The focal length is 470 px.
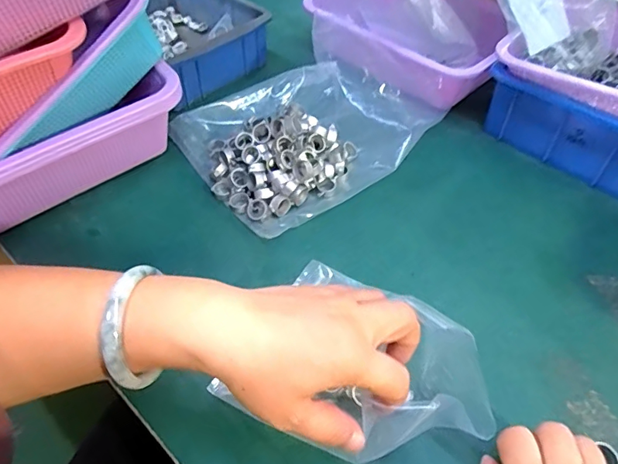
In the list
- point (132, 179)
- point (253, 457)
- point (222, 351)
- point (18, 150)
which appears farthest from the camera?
point (132, 179)

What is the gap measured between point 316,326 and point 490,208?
0.955 feet

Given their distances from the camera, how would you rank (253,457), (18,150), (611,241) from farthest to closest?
1. (611,241)
2. (18,150)
3. (253,457)

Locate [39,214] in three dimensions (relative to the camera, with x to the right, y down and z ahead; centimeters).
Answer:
(-27.0, -1.7, 46.6)

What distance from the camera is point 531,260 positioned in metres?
0.43

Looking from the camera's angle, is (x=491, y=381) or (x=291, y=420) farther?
(x=491, y=381)

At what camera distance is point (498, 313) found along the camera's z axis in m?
0.40

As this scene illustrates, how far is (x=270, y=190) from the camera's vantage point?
47.0 cm

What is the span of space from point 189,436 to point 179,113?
1.208 ft

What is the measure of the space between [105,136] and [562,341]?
43.5 cm

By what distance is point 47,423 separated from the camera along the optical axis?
52.7cm

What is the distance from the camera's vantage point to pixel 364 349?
0.26 m

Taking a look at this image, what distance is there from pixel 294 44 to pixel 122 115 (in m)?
0.38

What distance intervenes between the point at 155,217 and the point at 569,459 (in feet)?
1.30

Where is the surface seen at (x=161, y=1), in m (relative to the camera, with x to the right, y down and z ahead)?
(-0.221, -0.345, 0.697)

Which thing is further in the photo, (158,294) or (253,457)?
(253,457)

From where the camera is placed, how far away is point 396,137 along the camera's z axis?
52.2 centimetres

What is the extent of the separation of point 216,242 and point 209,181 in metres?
0.08

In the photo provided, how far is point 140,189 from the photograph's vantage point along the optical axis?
1.616ft

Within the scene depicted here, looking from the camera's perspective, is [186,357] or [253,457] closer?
[186,357]

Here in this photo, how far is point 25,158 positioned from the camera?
0.39 metres

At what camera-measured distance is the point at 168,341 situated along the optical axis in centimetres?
23.5

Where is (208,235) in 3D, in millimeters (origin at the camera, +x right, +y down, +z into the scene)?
(-101, 4, 465)
